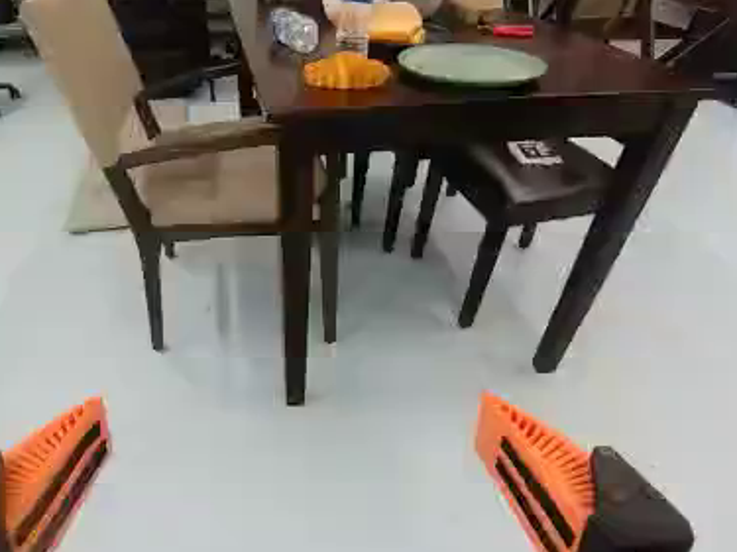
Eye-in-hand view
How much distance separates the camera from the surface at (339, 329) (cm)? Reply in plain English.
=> The z-distance from the camera to the surface at (339, 329) is 135.9 centimetres.
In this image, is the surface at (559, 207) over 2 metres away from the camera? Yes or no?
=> No
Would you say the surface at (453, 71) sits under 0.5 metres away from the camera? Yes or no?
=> No
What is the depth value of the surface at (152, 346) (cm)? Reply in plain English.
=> From where the picture was taken, the surface at (152, 346) is about 121.2 centimetres away.
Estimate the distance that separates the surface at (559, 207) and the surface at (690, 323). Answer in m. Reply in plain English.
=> The straight-line distance between the surface at (559, 207) and the surface at (690, 323) is 0.667 metres.
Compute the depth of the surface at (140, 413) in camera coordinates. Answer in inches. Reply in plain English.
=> The depth of the surface at (140, 413) is 41.0 inches.
